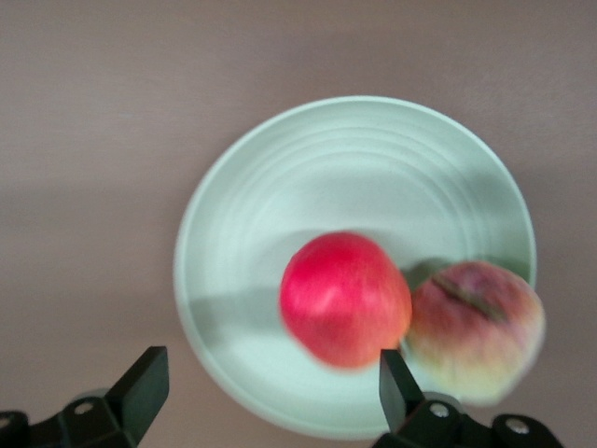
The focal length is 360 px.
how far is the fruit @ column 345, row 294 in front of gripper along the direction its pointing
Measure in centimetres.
3.2 centimetres from the fingertips.

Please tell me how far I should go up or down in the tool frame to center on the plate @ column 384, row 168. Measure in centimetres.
It's 8.8 centimetres up in the gripper's frame.

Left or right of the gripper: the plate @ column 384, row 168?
Pretty sure it's right.

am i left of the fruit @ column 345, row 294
yes

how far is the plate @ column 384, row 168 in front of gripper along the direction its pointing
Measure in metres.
Roughly 0.085 metres.

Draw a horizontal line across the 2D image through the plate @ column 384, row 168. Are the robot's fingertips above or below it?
In the 2D image, the robot's fingertips are below the plate @ column 384, row 168.

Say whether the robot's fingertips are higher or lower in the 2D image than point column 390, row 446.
In the 2D image, the robot's fingertips appear higher than point column 390, row 446.

